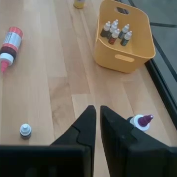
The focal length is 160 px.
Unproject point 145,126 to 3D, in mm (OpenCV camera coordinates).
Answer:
(91, 60, 261)

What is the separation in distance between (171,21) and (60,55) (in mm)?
2712

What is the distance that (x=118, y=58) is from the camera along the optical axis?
383 mm

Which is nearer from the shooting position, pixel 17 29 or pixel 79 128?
pixel 79 128

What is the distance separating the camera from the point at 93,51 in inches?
17.72

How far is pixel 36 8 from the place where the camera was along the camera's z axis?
47.6 centimetres

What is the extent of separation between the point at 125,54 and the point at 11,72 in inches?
10.08

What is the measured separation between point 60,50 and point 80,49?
58 mm

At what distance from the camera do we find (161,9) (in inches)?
106.26

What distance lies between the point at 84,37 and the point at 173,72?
1.706 metres

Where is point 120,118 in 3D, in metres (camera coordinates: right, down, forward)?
(0.016, 0.016, 0.084)

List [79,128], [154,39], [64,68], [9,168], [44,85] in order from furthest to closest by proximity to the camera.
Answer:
[154,39] > [64,68] > [44,85] > [79,128] > [9,168]

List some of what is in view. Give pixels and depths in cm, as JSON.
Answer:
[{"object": "purple-topped bottle", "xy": [142, 121], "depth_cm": 25.7}]

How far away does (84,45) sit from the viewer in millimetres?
452

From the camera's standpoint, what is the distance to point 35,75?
35.1cm

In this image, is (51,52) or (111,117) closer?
(111,117)

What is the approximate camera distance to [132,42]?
0.510 meters

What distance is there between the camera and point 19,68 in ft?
1.145
